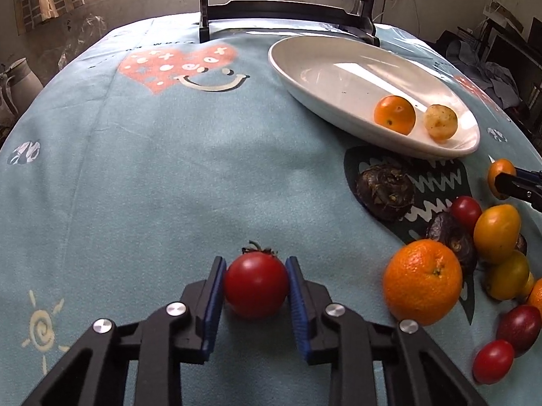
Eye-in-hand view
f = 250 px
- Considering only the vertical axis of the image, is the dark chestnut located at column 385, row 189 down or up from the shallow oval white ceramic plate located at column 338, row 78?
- Down.
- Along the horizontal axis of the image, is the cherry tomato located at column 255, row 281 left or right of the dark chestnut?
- Left.
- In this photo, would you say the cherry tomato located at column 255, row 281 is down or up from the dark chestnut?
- Down.
